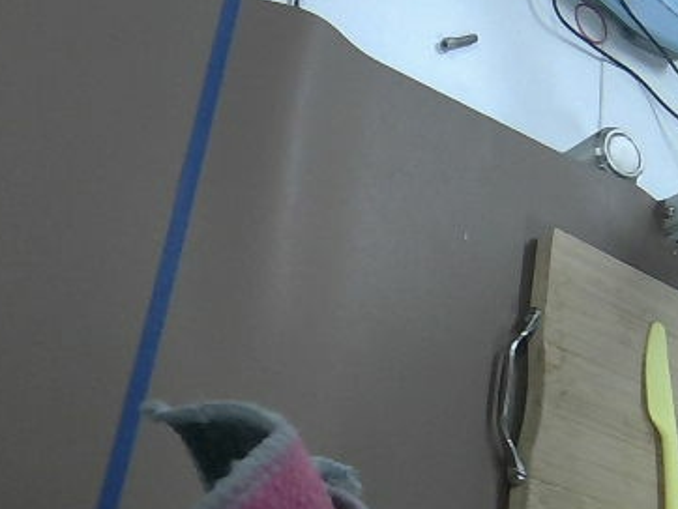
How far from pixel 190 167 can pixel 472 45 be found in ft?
1.22

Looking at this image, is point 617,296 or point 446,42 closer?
point 617,296

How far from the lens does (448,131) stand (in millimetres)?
589

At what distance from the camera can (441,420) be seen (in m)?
0.51

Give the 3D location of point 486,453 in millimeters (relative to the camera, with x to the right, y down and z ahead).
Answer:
(90, 121, 527)

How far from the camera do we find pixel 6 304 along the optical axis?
40.0 centimetres

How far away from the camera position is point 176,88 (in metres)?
0.49

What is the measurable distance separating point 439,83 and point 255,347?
1.132 feet

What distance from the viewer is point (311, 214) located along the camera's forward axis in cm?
51.2

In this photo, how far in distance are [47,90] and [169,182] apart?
76 mm

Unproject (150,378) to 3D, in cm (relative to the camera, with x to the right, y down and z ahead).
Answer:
(-9.4, 6.2, 42.7)

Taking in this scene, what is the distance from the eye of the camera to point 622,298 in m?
0.62

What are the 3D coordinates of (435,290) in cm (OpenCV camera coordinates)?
(6.0, 2.3, 54.2)

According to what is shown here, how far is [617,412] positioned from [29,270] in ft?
1.27

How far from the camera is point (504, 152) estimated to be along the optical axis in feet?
2.01

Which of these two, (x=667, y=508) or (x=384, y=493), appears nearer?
(x=384, y=493)

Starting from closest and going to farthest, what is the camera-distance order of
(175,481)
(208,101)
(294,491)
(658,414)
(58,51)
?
(294,491) → (175,481) → (58,51) → (208,101) → (658,414)

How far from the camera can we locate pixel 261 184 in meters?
0.50

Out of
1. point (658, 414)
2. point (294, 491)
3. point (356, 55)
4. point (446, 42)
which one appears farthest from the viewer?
point (446, 42)

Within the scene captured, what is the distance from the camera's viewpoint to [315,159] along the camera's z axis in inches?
20.66

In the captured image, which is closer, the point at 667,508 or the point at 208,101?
the point at 208,101

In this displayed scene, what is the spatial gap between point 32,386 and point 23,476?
41mm

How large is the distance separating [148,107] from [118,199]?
5.8cm
